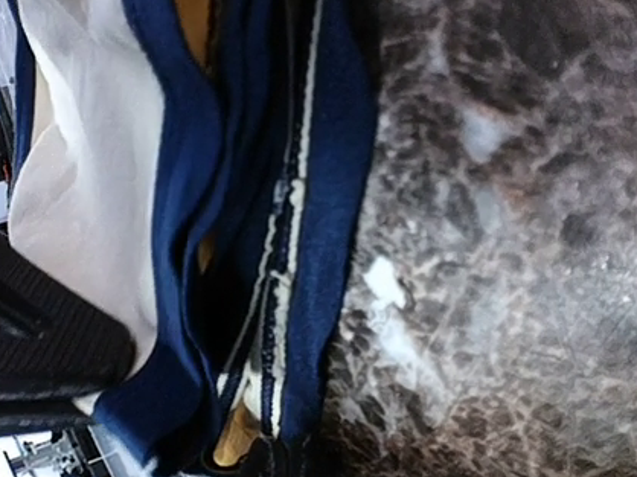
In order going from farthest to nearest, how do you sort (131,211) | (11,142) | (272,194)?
(11,142) > (131,211) > (272,194)

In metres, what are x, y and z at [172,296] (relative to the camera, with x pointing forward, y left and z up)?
(0.078, 0.022, -0.009)

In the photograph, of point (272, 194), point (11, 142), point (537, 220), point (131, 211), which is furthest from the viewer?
point (11, 142)

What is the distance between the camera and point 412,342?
2.47 inches

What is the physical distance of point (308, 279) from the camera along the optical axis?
0.07m

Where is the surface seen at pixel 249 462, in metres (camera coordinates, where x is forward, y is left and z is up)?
(0.078, 0.011, -0.036)

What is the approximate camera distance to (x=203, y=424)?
3.47 inches

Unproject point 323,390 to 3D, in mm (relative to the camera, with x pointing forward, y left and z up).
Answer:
(83, -1, -25)

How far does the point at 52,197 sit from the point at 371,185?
10.2cm

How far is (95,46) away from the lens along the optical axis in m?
0.10

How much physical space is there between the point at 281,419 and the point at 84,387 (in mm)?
35

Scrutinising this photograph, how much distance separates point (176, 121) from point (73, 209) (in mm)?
72

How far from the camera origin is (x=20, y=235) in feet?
0.41

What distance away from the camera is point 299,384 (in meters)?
0.08

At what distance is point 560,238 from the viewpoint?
4.3 cm

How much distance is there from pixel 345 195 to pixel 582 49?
0.03 meters

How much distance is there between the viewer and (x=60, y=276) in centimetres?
11.3

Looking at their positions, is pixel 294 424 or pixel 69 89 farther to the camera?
pixel 69 89

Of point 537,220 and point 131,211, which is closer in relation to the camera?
point 537,220

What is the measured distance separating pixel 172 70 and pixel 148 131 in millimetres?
31

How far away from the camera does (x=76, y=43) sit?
0.10m

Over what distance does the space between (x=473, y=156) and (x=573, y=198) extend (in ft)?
0.04
